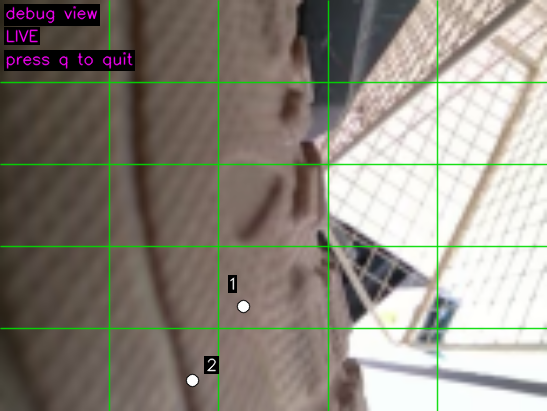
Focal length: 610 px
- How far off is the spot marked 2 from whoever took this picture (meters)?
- Depth: 0.071 meters.
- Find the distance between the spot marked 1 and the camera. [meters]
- 0.077 meters.
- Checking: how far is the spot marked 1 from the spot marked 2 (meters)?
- It comes to 0.011 meters.
